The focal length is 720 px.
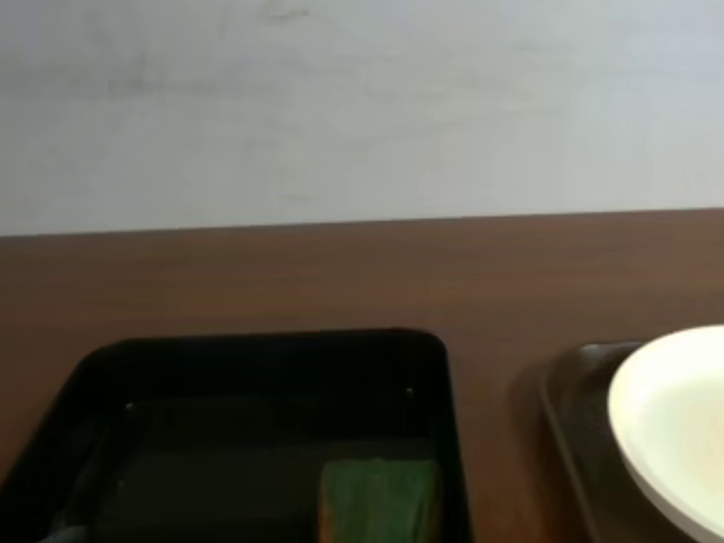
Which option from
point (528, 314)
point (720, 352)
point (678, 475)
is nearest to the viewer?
point (678, 475)

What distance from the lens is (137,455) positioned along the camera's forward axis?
1.226 feet

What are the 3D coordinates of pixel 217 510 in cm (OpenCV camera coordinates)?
(-6.5, 11.0, 33.4)

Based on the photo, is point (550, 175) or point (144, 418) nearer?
point (144, 418)

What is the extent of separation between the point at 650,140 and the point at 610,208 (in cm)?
6.9

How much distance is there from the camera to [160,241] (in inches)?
24.23

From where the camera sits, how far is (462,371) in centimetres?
42.4

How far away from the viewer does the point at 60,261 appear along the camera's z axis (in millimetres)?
589

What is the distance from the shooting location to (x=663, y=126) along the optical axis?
595 mm

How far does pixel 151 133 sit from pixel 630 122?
0.39 metres

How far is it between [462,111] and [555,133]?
82 mm

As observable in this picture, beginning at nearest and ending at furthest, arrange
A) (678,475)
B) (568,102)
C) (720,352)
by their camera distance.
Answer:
(678,475) < (720,352) < (568,102)

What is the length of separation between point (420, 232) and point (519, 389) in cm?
22.9

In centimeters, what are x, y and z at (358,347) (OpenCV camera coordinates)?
(0.0, 4.1, 39.1)

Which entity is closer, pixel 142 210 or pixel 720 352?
pixel 720 352

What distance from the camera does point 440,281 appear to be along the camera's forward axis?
20.75 inches

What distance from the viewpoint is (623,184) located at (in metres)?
0.62

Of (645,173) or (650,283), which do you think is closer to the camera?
(650,283)

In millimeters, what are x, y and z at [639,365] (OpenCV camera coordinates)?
(155, 52, 382)

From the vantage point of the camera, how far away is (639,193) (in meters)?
0.62

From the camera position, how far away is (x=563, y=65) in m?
0.57

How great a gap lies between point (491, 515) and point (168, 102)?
1.369 ft

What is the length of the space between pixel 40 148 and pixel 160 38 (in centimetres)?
13.3
